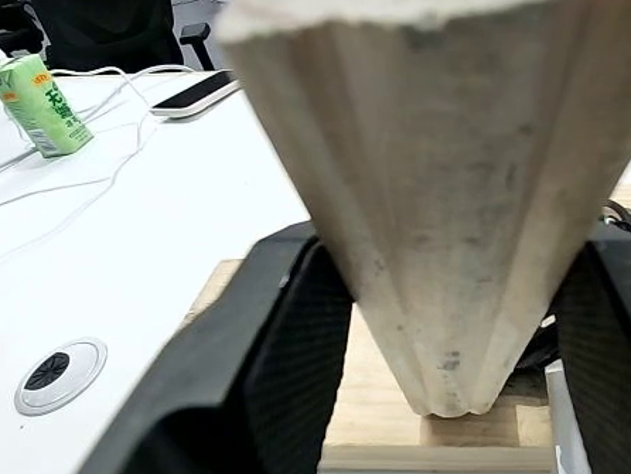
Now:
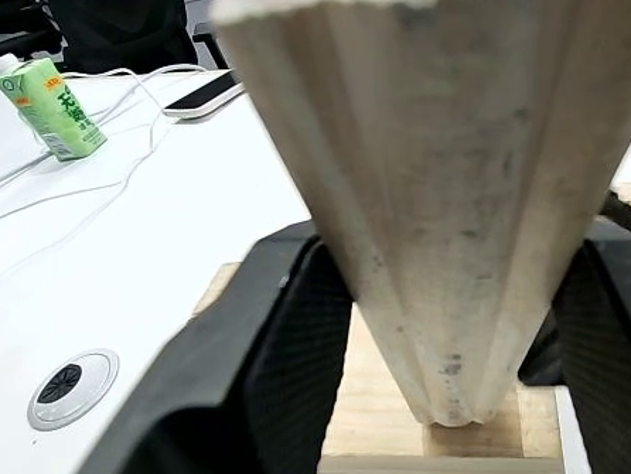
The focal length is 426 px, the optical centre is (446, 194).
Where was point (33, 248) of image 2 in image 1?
[18, 241]
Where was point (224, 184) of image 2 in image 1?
[213, 182]
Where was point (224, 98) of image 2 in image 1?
[212, 98]
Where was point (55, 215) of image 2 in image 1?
[41, 210]
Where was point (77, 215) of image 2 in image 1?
[63, 210]
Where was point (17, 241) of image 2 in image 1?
[2, 234]
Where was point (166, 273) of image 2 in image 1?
[154, 266]
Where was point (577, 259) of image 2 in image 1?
on the gripper
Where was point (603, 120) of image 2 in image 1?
on the gripper
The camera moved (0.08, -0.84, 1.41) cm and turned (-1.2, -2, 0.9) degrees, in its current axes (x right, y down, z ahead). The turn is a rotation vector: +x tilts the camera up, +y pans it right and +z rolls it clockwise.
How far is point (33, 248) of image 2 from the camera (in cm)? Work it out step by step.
In image 1: (18, 241)
Lens distortion: small
Corrected for the turn = (18, 241) rotated by (1.2, 2, -0.9) degrees = (48, 237)
Parallax in x = 48 - 33 = 15 px
Pixels from centre = 48 - 446 = -398 px
Depth = (focal length * move right - pixels from centre * move ahead) / parallax = (426 * 0.08 - (-398) * 1.41) / 15 = (34.08 - (-561.18)) / 15 = 595.26 / 15 = 39.7 cm
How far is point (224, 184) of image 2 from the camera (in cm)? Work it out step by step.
In image 1: (213, 182)
Lens distortion: small
Corrected for the turn = (213, 182) rotated by (1.2, 2, -0.9) degrees = (232, 177)
Parallax in x = 232 - 224 = 8 px, too small to triangulate
Depth ≈ 42.7 cm
